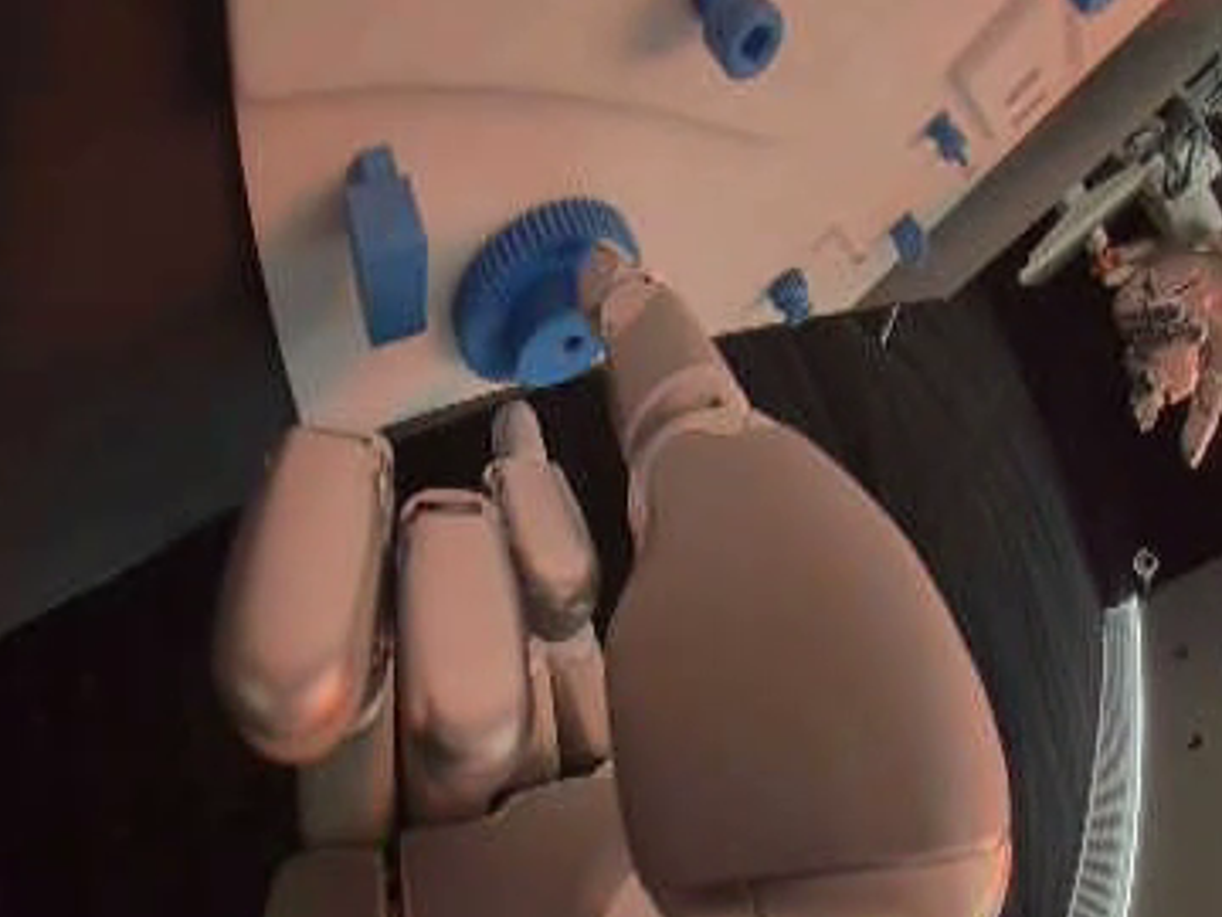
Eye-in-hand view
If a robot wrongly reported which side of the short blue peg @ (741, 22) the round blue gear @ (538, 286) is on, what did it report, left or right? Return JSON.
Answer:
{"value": "right"}
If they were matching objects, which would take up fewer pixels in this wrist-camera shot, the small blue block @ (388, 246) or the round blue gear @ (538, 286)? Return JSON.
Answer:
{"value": "the round blue gear"}
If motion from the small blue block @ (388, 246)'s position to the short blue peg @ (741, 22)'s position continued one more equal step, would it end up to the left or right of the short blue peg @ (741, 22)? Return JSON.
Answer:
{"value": "right"}
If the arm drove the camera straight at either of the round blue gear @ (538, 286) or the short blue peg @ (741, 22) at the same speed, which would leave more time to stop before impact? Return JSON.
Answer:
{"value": "the round blue gear"}
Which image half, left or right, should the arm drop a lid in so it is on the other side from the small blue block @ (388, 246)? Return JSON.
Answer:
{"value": "right"}
